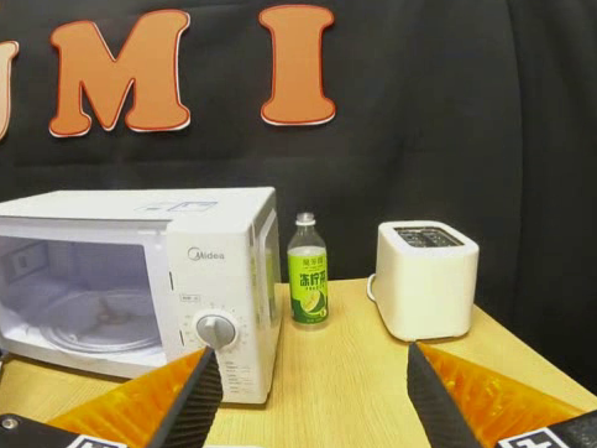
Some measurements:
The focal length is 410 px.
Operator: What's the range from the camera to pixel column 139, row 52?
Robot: approximately 74.7cm
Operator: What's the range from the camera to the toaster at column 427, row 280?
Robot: approximately 51.5cm
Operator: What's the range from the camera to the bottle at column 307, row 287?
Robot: approximately 61.6cm
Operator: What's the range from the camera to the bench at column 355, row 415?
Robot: approximately 39.4cm
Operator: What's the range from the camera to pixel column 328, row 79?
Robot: approximately 78.7cm
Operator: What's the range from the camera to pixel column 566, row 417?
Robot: approximately 8.2cm
